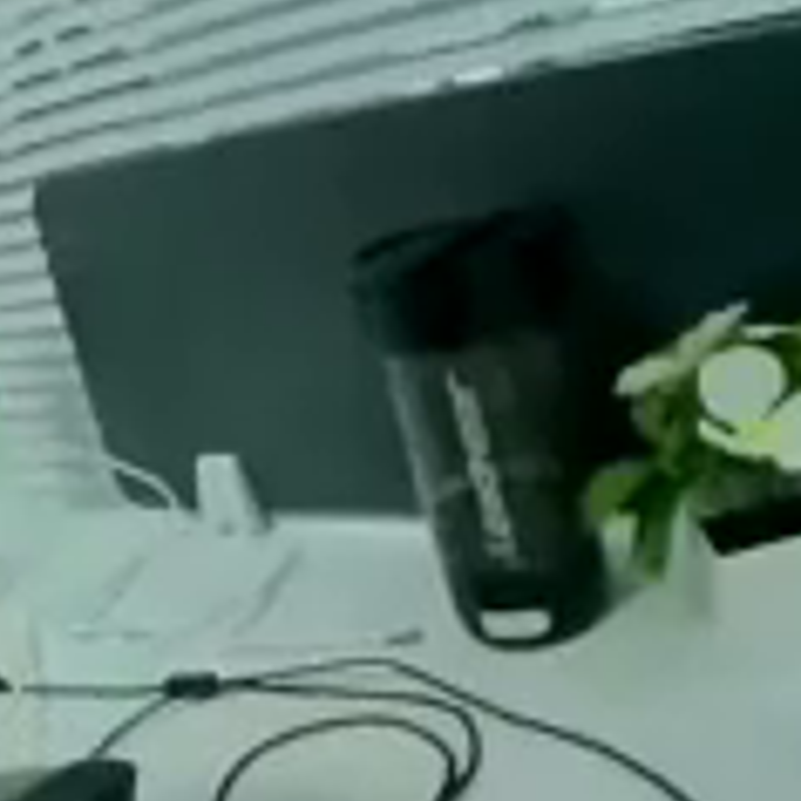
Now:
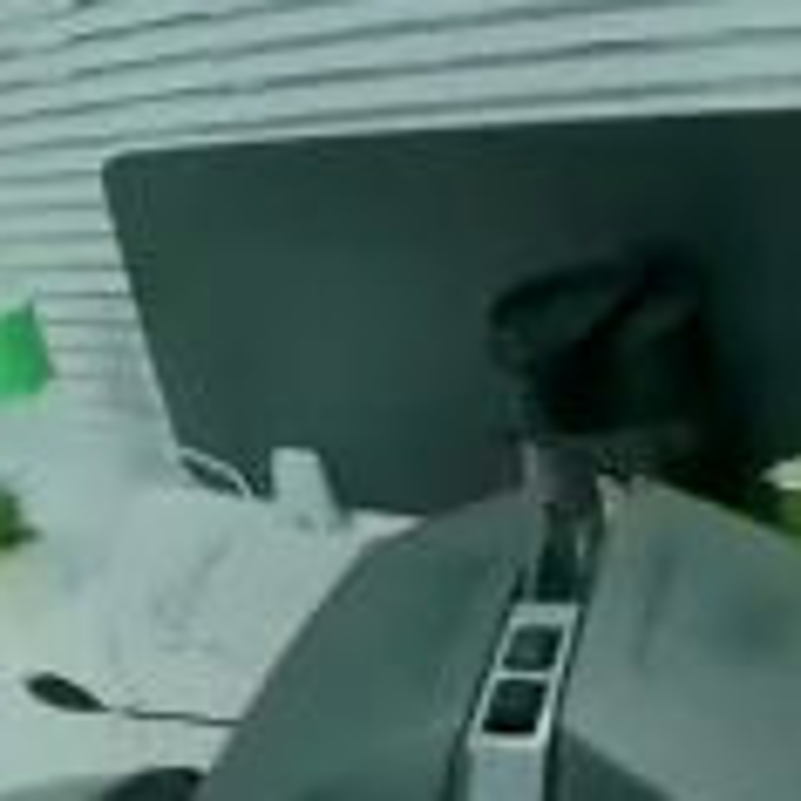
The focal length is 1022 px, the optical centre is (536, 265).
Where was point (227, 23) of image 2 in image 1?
[150, 53]
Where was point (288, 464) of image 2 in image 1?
[210, 471]
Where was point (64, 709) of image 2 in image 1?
out of view
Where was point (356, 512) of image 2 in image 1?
[278, 516]
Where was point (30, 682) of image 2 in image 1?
out of view
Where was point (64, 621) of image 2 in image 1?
out of view
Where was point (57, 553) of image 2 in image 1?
out of view
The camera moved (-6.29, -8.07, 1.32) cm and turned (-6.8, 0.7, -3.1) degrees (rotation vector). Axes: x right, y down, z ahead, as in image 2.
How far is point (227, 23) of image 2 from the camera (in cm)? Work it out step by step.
Same point in image 1: (150, 53)
Lens distortion: too large to triangulate
Depth by eye ≈ 61.5 cm
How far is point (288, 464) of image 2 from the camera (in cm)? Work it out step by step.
Same point in image 1: (210, 471)
Lens distortion: too large to triangulate
Depth by eye ≈ 62.2 cm
